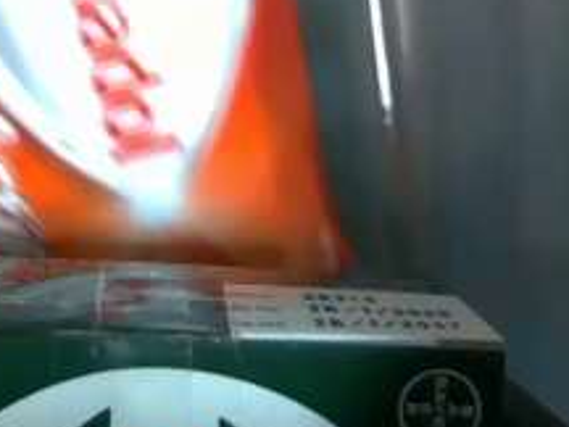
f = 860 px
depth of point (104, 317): 3.0 in
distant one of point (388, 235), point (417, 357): Point (388, 235)
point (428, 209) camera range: 6.6 in
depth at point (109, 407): 3.0 in
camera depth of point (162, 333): 3.0 in
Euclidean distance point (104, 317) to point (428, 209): 4.0 in
